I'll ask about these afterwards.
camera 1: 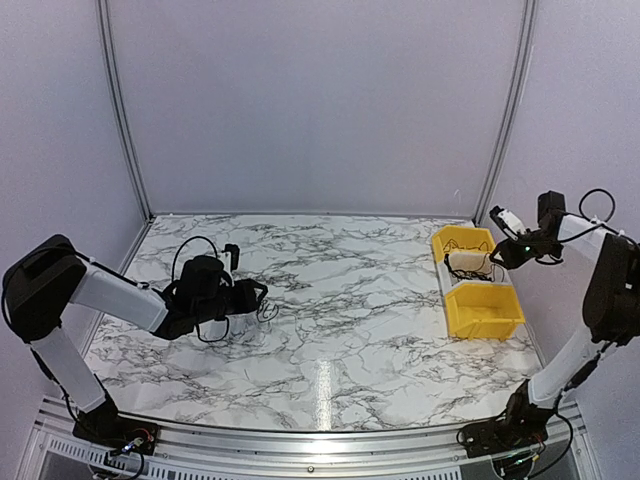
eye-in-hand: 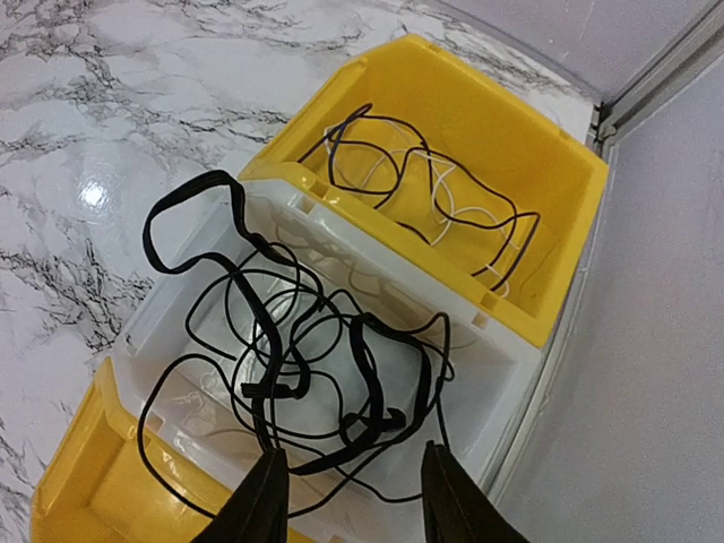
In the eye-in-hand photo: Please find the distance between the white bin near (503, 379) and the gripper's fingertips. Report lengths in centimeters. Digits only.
9.0
